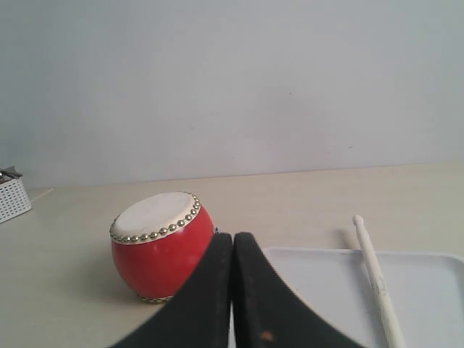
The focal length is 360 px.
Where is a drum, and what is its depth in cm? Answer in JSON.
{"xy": [159, 246], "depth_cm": 39.3}
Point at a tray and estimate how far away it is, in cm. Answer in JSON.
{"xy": [427, 291], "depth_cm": 37.0}
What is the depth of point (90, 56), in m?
0.766
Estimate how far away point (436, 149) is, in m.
0.606
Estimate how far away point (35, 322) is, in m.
0.484
